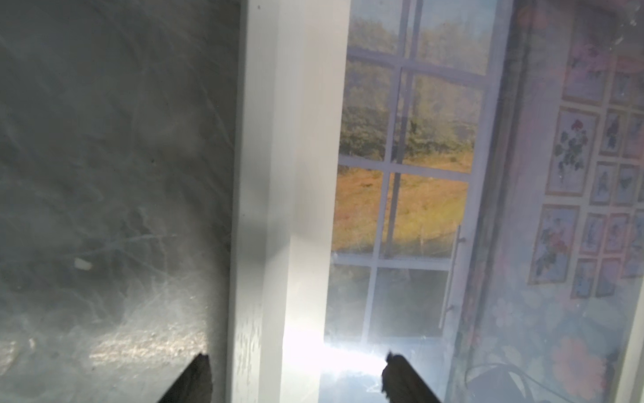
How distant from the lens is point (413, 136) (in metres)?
0.15

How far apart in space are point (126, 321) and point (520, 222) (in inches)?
7.95

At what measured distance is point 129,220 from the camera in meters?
0.11

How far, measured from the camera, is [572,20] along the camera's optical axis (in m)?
0.16

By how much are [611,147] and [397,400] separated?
20.4 cm

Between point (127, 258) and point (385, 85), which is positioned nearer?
point (127, 258)

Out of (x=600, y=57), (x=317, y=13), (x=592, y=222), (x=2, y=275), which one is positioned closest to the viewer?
(x=2, y=275)

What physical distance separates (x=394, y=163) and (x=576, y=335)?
177 mm

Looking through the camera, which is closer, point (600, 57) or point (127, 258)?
point (127, 258)

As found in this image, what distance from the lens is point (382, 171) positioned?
0.14 metres

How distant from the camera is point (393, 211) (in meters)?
0.15

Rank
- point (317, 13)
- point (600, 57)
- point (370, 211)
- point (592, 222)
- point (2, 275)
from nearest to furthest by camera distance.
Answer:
point (2, 275) → point (317, 13) → point (370, 211) → point (600, 57) → point (592, 222)

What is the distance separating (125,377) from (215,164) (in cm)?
8.8

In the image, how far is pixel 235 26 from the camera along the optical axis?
0.12m

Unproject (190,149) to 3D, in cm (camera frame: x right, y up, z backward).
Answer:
(-5.3, 1.9, -11.4)

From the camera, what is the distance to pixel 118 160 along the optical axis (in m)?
0.10

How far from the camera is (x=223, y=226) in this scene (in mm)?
126

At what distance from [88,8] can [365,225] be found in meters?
0.13

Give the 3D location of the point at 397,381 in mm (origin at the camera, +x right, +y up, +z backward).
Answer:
(21, -47, -85)

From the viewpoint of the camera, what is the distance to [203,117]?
0.12m

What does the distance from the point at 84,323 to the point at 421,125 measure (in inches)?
6.35

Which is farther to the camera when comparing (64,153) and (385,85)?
(385,85)

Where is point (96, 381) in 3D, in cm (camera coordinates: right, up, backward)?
(-8.8, -6.5, -10.8)
